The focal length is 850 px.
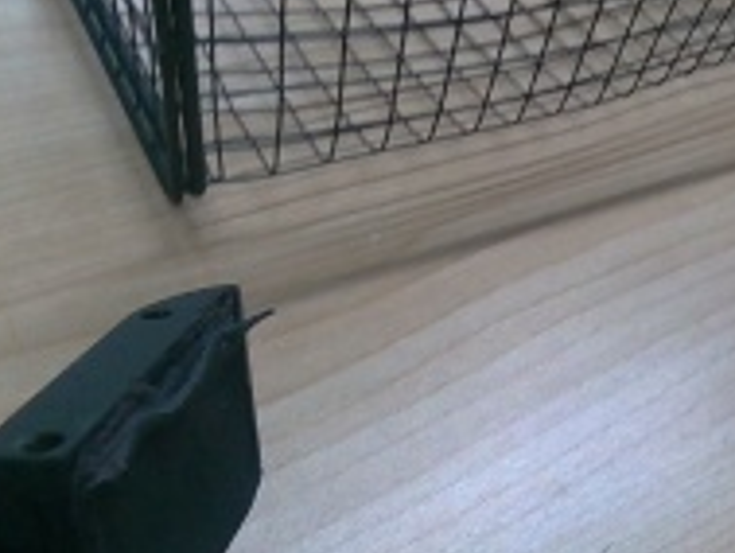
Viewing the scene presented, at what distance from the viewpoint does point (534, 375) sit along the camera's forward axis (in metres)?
0.180

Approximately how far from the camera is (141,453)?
0.261 ft

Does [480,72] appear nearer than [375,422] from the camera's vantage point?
No

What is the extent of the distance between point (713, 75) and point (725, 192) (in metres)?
0.056

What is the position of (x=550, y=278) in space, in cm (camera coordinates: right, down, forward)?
(4.4, 0.0, 19.9)

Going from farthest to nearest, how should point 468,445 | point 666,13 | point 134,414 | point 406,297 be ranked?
point 666,13, point 406,297, point 468,445, point 134,414

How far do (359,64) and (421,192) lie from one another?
51mm

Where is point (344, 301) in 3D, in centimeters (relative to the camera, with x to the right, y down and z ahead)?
(-0.4, 0.6, 19.0)

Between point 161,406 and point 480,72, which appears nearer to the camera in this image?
point 161,406

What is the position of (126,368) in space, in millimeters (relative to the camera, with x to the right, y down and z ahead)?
(-23, 9, 87)

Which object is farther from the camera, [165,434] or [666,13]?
[666,13]

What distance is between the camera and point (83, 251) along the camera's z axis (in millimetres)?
194

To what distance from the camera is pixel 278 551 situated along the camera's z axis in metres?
0.152

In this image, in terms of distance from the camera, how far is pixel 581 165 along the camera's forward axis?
0.227m

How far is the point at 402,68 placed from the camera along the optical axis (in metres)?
0.244

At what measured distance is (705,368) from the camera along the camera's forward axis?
0.607ft

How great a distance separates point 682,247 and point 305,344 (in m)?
0.101

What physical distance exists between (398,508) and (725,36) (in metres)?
0.207

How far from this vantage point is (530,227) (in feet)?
0.688

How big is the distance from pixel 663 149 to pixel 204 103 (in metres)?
0.124

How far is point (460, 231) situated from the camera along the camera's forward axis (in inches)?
8.14

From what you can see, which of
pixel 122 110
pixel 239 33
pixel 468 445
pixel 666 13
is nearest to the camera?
pixel 468 445

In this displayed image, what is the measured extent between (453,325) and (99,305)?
73mm
